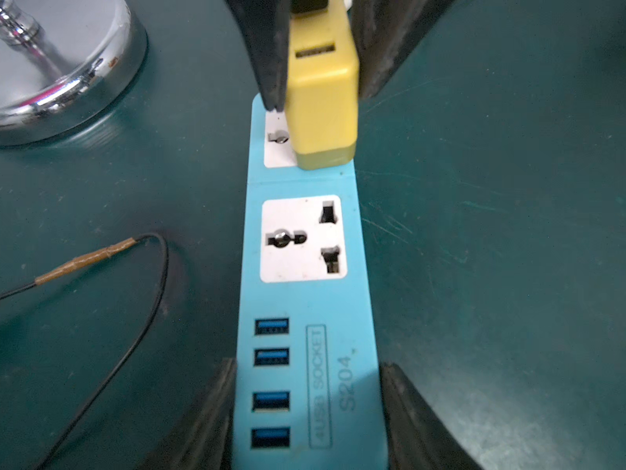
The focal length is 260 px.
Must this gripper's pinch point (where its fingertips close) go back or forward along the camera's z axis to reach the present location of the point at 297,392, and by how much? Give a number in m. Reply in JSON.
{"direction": "back", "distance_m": 0.021}

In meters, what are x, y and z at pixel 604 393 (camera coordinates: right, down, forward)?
(0.114, 0.058, 0.104)

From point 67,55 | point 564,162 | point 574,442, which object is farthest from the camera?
point 67,55

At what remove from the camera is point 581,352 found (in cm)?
11.0

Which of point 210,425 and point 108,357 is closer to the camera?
point 210,425

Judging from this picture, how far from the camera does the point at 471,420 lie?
0.104 m

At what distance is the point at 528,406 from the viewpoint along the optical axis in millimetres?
104

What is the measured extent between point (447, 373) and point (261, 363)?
7.9 centimetres

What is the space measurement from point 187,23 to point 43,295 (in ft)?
0.673

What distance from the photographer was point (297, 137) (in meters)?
0.091

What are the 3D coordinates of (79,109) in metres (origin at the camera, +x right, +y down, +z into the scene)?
(-0.155, -0.078, 0.171)

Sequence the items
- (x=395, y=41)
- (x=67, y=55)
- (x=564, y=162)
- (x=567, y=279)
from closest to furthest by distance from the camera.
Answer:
(x=395, y=41) < (x=567, y=279) < (x=564, y=162) < (x=67, y=55)

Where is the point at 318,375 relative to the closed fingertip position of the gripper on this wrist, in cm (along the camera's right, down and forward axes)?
(0.2, -1.1, -2.0)

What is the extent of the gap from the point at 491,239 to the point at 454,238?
1.7cm

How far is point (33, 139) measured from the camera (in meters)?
0.170

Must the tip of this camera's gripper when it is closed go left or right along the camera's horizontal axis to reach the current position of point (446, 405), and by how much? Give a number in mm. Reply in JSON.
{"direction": "right", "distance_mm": 54}

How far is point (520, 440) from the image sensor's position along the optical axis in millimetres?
101

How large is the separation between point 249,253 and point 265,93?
0.160 ft

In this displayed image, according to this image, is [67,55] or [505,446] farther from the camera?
[67,55]

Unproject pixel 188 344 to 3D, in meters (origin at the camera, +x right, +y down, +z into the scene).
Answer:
(-0.057, 0.047, 0.120)

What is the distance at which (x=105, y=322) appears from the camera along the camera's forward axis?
12.6 cm

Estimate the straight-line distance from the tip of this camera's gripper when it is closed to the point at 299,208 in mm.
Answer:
58

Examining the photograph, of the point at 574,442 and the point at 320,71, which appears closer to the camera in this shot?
the point at 320,71

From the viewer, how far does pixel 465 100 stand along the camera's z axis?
15.9 centimetres

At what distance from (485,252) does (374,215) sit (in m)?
0.054

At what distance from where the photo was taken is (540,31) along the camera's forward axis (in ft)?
0.576
